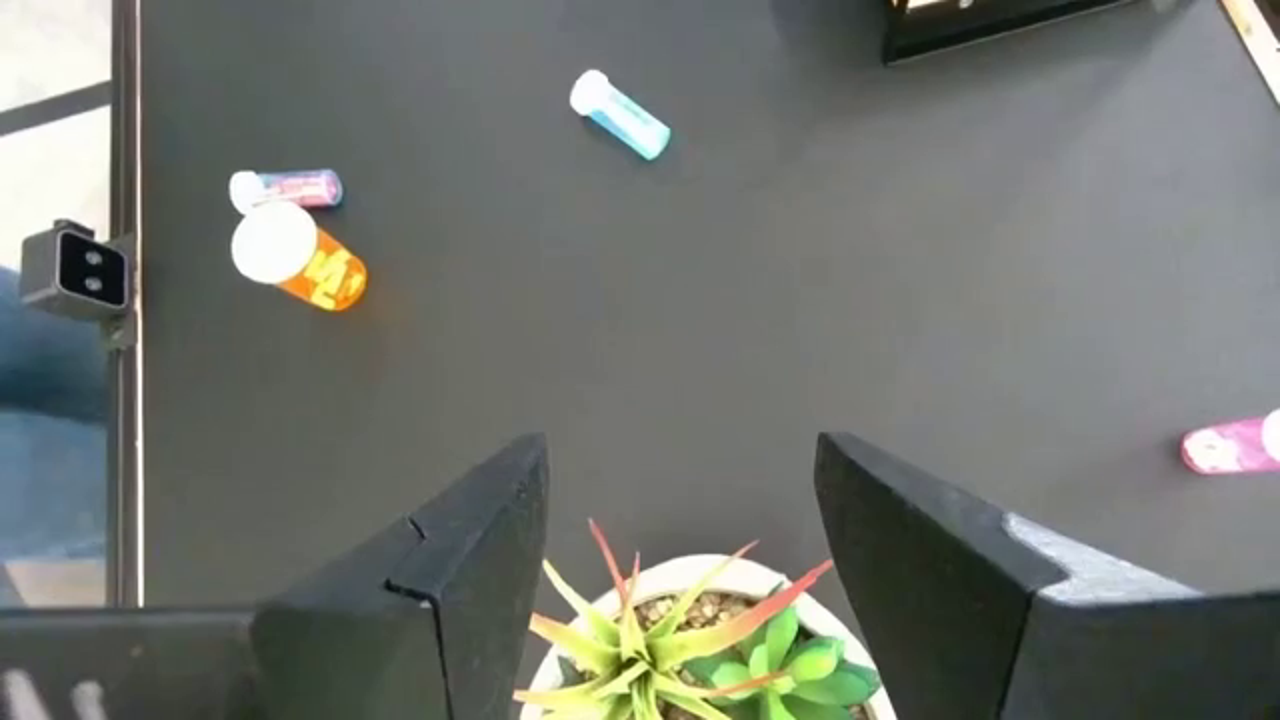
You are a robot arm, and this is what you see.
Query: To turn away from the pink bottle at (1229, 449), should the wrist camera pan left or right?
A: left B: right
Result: A: left
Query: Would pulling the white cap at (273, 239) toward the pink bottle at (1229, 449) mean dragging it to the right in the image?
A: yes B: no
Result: A: yes
